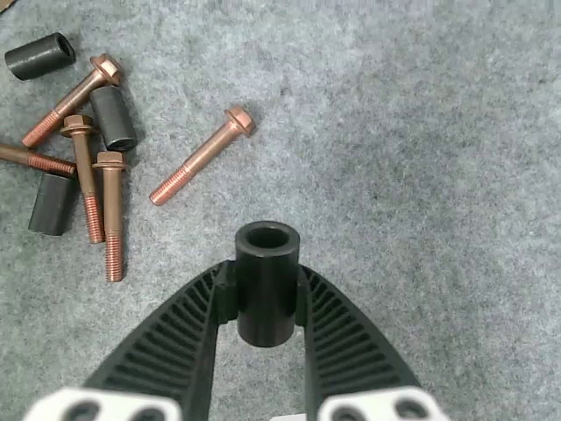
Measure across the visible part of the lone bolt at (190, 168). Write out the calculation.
Actual span: about 7.5 cm
Endpoints: (155, 204), (248, 112)
Span in the image = sqrt((248 - 155)^2 + (204 - 112)^2) = 131 px
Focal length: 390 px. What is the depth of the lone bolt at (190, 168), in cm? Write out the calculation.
Depth = focal length * actual span / span in the image = 390 * 7.5 / 131 = 22.3 cm
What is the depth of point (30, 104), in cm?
24.8
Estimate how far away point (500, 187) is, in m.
0.220
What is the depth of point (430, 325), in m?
0.217
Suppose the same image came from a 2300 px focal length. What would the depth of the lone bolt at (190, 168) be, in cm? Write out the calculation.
Depth = focal length * actual span / span in the image = 2300 * 7.5 / 131 = 131.7 cm
